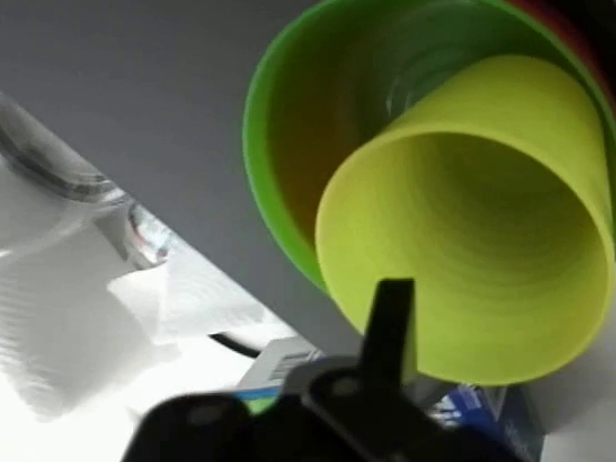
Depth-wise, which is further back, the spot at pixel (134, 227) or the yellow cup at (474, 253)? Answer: The spot at pixel (134, 227) is more distant.
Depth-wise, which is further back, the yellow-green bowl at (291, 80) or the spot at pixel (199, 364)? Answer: The spot at pixel (199, 364) is more distant.
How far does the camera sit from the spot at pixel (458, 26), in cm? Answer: The depth is 28.0 centimetres.
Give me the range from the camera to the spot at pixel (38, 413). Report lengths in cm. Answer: I'd say 64.4 centimetres.
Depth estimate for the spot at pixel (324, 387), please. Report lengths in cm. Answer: That's 12.0 centimetres.
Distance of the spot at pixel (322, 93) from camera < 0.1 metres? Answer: nope
